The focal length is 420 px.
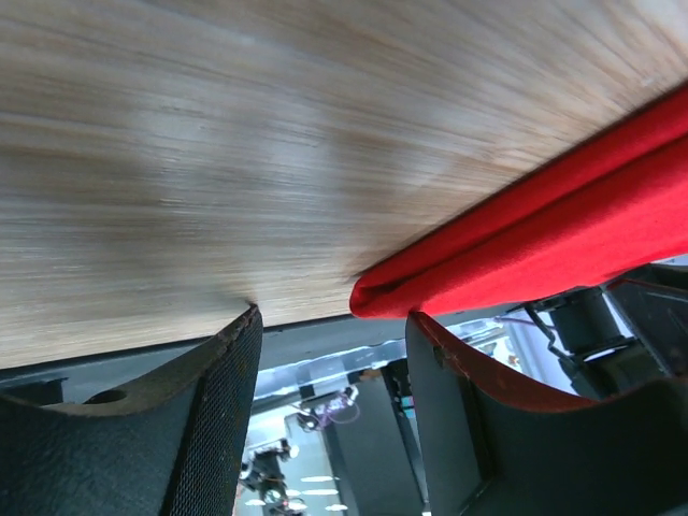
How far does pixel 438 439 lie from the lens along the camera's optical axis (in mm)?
100

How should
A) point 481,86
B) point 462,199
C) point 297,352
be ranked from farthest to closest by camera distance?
point 297,352, point 462,199, point 481,86

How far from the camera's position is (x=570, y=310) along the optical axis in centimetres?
47.2

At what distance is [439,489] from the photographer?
10.0 cm

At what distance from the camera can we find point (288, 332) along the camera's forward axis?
0.204 metres

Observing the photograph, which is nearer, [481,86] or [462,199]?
[481,86]

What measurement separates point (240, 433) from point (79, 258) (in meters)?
0.064

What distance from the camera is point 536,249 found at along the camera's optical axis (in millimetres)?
113

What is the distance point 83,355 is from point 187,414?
9.3 cm

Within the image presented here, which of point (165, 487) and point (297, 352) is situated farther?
point (297, 352)

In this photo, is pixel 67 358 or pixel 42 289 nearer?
pixel 42 289

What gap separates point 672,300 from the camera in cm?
26.1

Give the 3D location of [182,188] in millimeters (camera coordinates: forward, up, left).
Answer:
(63, 11, 24)

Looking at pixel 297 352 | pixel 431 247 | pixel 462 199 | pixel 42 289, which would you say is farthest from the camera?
pixel 297 352

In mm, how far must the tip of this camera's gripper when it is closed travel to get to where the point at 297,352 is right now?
123

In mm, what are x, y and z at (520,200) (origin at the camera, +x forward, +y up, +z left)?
(105, 15, -44)

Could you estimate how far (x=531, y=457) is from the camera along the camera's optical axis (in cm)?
5.5

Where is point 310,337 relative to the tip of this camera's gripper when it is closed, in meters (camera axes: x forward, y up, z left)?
(0.081, -0.024, 0.016)

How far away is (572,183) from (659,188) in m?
0.017

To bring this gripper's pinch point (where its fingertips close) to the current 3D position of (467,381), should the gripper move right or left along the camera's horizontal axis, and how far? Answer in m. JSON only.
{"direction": "right", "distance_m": 0.027}

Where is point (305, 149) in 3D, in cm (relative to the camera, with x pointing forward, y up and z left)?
(6.3, 1.6, 0.6)

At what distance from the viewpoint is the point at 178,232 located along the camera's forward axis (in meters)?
0.076

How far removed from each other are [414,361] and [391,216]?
0.167ft

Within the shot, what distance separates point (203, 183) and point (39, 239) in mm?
27

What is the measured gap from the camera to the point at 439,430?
0.100 m

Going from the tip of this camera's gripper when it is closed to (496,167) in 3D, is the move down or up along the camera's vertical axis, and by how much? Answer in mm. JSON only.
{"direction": "up", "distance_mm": 38}

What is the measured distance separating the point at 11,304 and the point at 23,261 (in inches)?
0.87
